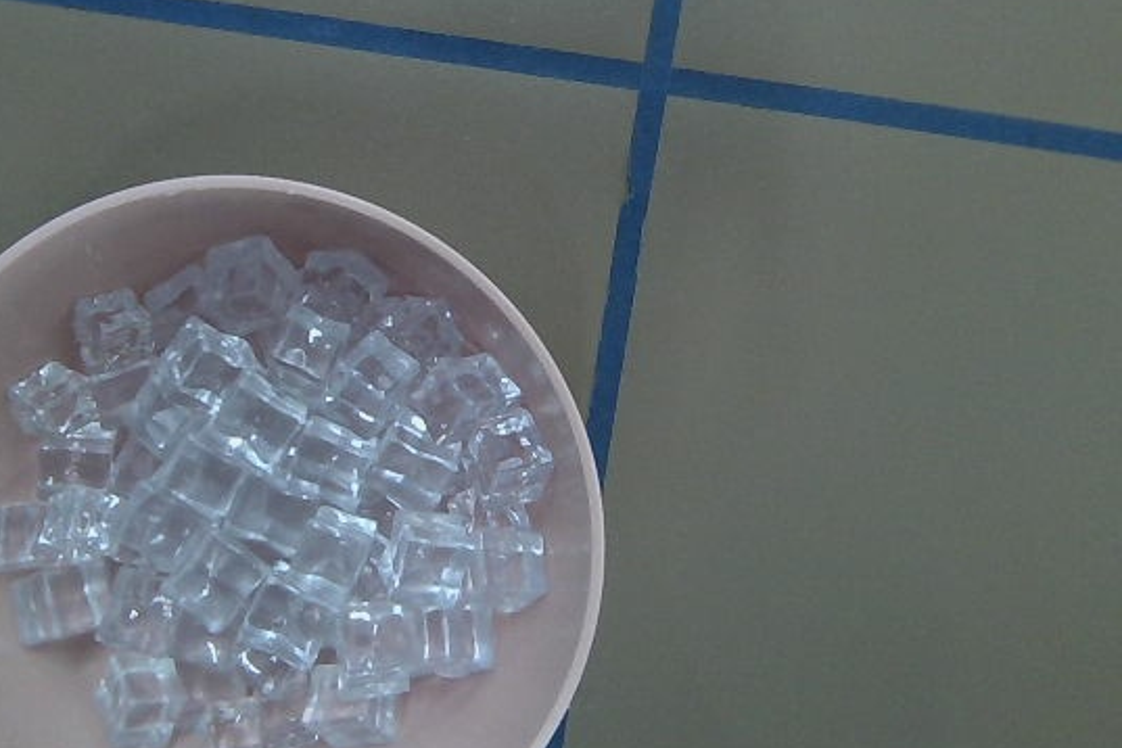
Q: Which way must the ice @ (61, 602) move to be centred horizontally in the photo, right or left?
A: right
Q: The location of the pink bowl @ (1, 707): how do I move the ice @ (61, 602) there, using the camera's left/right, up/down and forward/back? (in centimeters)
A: 1.1 left, then 2.7 down, then 1.7 back
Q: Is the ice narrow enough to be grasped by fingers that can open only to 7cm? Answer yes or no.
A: yes
